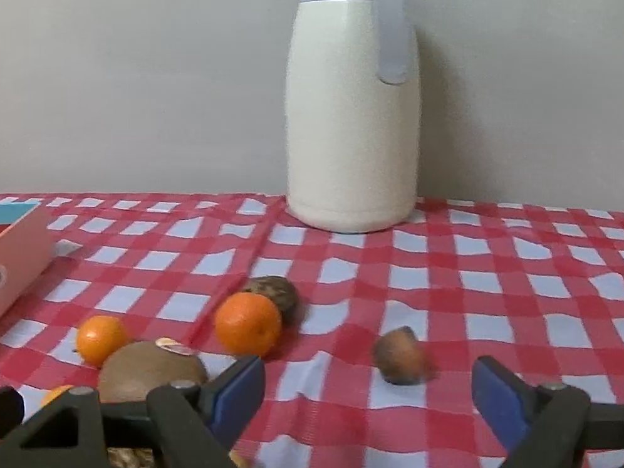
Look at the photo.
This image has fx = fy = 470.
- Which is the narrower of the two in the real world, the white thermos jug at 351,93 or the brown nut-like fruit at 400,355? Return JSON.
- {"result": "brown nut-like fruit"}
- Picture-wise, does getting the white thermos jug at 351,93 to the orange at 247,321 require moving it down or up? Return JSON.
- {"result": "down"}
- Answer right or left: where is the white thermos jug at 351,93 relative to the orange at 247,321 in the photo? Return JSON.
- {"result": "right"}
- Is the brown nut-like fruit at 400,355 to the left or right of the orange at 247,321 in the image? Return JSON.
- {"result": "right"}
